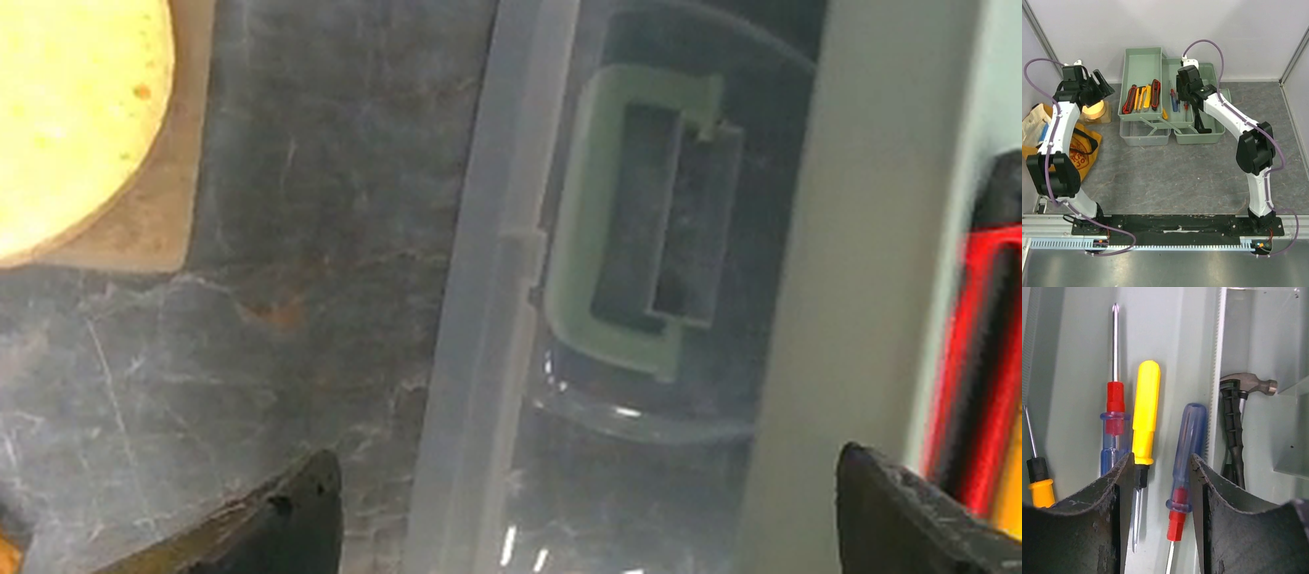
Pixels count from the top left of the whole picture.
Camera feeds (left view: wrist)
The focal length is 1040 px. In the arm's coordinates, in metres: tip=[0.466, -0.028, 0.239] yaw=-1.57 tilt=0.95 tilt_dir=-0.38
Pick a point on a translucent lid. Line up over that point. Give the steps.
Translucent lid: pixel (533, 498)
Where the gripper would land: (283, 398)
Error right in the image ~ 0.092 m
Error up in the image ~ -0.040 m
Image right, in the arm's axes = (cos(yaw), sin(yaw)) = (cos(-1.57), sin(-1.57)) = (0.001, -1.000)
Image up, in the arm's axes = (-sin(yaw), cos(yaw)) = (1.000, 0.001)
Move = error right * image right + error up * image up = 0.092 * (0.001, -1.000) + (-0.040) * (1.000, 0.001) = (-0.040, -0.092) m
New position = tip + move = (0.466, -0.028) + (-0.040, -0.092) = (0.426, -0.120) m
Length of the move = sqrt((-0.040)**2 + (-0.092)**2) = 0.100 m
Lined up before the move (within 0.02 m)? 0.100 >= 0.02, so no
